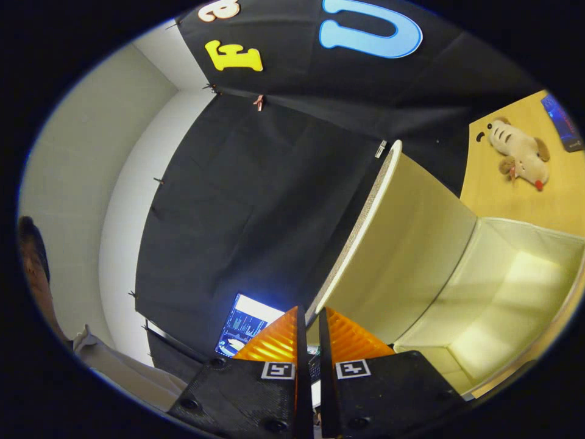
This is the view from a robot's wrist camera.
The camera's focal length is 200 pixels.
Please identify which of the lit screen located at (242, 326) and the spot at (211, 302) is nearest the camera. the lit screen located at (242, 326)
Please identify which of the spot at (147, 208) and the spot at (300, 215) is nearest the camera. the spot at (300, 215)
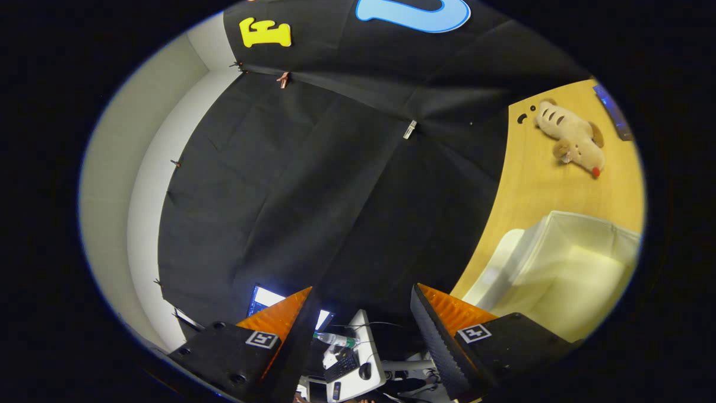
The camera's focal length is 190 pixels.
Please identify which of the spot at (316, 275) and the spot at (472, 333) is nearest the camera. the spot at (472, 333)
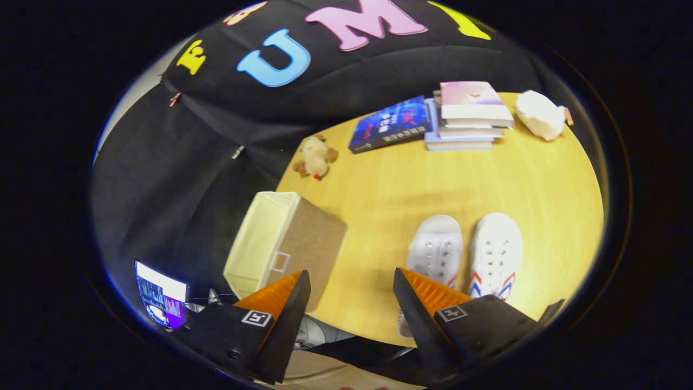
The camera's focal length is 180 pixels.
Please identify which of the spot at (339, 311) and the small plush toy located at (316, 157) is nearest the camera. the spot at (339, 311)
